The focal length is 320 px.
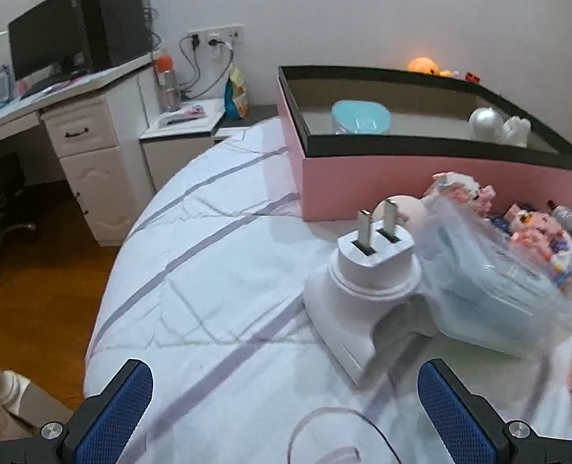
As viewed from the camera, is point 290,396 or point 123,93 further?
point 123,93

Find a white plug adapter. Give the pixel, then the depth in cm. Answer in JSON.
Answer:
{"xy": [368, 285], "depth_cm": 11.4}

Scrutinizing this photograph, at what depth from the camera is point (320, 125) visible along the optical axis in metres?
0.33

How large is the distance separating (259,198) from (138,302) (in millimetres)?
111

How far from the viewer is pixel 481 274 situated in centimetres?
9.8

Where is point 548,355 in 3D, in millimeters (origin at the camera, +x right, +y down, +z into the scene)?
(142, 61, 119)

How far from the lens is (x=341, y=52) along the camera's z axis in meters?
1.22

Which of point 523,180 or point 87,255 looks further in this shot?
point 87,255

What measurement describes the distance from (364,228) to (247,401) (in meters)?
0.08

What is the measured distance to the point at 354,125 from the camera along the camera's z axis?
0.24 m

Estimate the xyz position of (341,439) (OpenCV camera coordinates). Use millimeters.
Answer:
(21, 77, 100)

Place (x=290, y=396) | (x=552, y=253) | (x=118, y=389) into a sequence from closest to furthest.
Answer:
(x=118, y=389)
(x=290, y=396)
(x=552, y=253)

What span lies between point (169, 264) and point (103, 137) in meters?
1.01

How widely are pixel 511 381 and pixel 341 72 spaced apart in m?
0.37

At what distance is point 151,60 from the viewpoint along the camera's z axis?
1.14m

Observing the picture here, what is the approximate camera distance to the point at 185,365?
12.7 cm

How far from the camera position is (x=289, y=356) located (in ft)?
0.43

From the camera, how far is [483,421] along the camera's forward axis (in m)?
0.06
